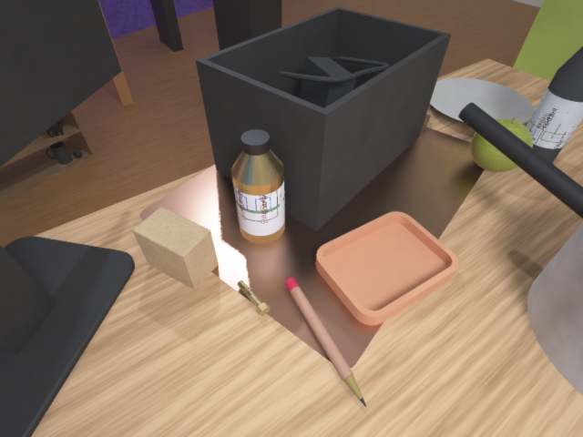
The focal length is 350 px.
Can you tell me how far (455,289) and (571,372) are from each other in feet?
0.400

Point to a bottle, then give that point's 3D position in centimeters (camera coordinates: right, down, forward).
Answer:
(259, 188), at (-3.5, -3.2, 37.9)

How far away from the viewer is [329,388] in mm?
324

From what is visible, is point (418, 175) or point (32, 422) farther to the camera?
point (418, 175)

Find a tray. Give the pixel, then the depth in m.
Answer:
[384,266], 0.418 m

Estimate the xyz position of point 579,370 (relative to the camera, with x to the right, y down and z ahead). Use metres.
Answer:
(0.261, 0.138, 0.315)

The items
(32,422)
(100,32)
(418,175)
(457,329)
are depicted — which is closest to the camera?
(32,422)

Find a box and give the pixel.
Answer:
(177,247)

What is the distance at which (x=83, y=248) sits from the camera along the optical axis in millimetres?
426

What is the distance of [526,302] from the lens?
1.274 ft

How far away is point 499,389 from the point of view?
325mm

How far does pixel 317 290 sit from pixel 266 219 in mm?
102

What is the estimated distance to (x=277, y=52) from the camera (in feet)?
1.697

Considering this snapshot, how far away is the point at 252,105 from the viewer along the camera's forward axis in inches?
15.86

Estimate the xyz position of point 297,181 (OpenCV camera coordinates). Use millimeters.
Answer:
(7, -45, 427)

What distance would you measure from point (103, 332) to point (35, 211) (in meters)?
1.576

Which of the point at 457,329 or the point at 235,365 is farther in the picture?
the point at 457,329

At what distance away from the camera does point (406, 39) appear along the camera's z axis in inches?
20.99

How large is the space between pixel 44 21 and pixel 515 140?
1.632 feet

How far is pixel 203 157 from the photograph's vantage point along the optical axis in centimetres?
188.3
